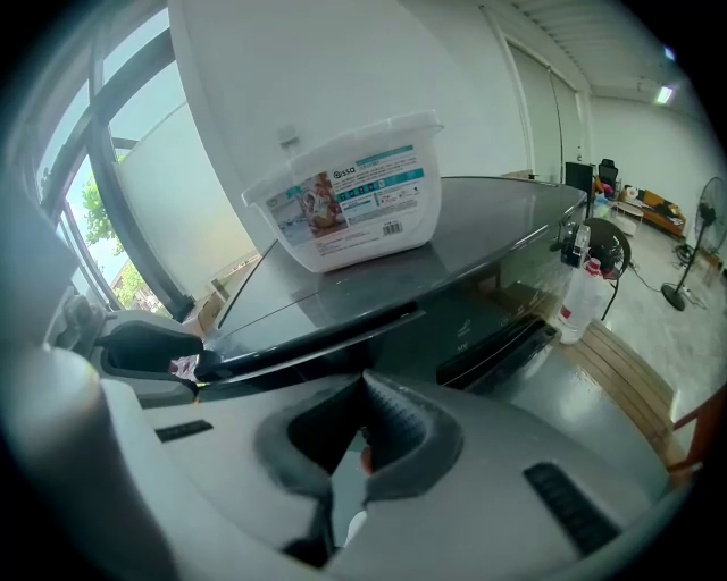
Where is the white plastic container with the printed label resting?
on the dark glossy surface
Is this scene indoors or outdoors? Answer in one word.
Indoors
Determine the distance from the long dark bar at (331,335) to the spot at (483,154). Reply in plain English.
approx 148.7 cm
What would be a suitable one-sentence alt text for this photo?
A fisheye view from above a gripper shows a labelled white plastic tub in a bright room with large windows and a standing fan.
